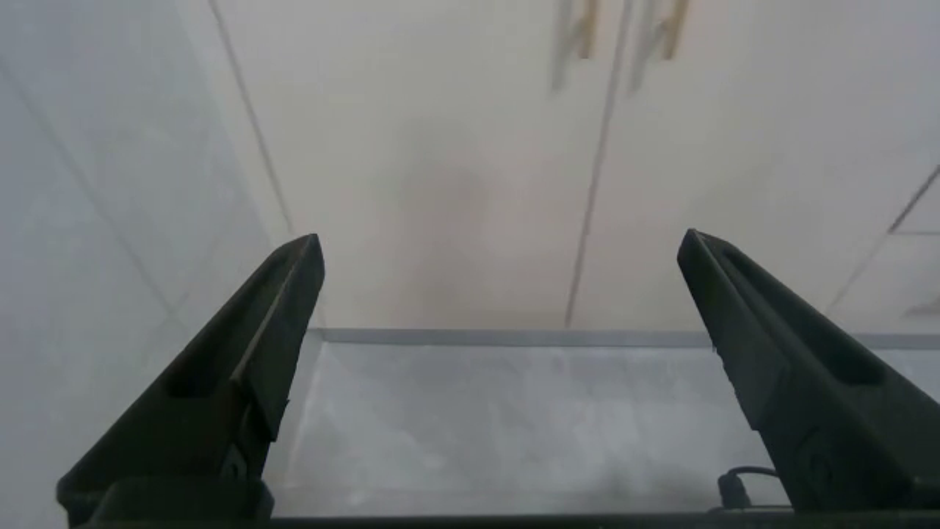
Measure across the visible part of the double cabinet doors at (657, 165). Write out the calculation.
Real size ≈ 81.4 cm
Endpoints: (270, 165), (923, 165)
Size in pixels = 923 − 270 = 653 px
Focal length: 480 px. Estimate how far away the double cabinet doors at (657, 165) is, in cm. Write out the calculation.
Depth = focal length × real size ÷ size in pixels = 480 × 81.4 ÷ 653 = 59.8 cm
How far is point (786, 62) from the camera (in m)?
0.50
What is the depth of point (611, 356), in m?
0.89
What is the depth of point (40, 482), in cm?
32.0
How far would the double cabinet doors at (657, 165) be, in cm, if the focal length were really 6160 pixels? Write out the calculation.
Depth = focal length × real size ÷ size in pixels = 6160 × 81.4 ÷ 653 = 767.9 cm
